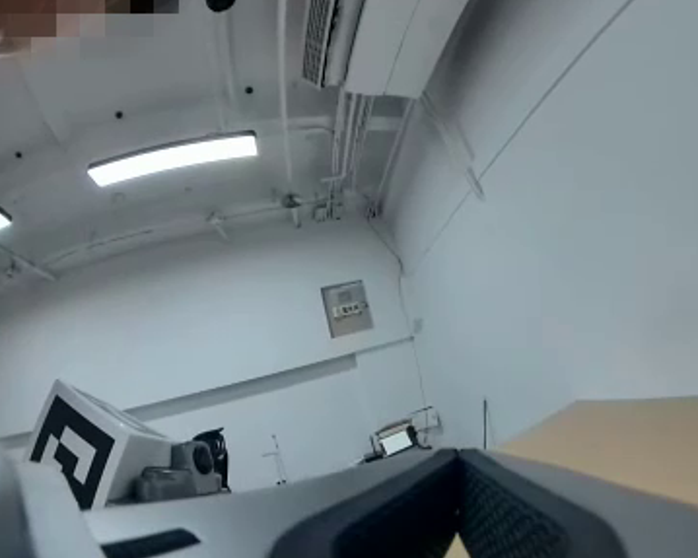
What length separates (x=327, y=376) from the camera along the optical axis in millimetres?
3031

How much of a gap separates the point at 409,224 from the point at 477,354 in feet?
4.78

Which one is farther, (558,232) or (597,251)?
(558,232)

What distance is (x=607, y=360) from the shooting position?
86.1cm

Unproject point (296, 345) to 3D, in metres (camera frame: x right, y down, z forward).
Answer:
(-0.549, 0.660, 3.064)

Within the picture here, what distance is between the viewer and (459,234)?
6.383 ft

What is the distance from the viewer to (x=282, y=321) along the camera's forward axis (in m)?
3.13

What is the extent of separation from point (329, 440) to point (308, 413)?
0.35 meters

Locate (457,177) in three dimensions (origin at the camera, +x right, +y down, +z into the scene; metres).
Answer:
(0.694, -0.702, 1.851)

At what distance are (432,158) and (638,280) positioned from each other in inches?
69.90

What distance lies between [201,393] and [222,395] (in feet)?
0.74

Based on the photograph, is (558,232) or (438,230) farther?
(438,230)

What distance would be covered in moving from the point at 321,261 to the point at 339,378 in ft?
4.14

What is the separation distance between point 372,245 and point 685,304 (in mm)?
3052

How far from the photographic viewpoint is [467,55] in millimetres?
1551

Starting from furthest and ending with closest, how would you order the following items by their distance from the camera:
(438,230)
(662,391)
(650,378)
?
1. (438,230)
2. (650,378)
3. (662,391)

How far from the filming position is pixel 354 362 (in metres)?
3.09

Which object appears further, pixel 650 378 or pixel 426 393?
pixel 426 393

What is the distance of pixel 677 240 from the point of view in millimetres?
544

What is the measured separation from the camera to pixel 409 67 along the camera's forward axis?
1.60m

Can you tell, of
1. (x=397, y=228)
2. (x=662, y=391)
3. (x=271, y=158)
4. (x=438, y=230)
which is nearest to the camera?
(x=662, y=391)

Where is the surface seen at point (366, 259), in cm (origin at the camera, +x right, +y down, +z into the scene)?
(19.1, -22.1, 338.9)

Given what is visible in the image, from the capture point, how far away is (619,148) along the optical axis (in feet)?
2.35
